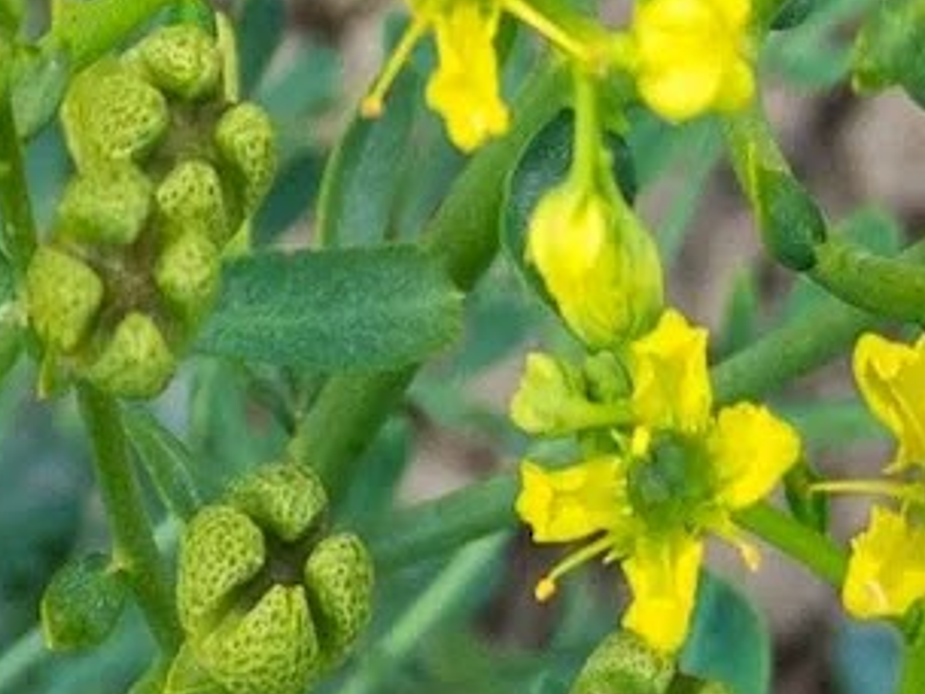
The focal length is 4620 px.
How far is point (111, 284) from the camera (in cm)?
22.3
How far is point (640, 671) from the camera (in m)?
0.231
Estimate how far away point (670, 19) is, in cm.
22.2
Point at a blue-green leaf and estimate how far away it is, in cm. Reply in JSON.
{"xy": [333, 308], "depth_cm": 23.8}
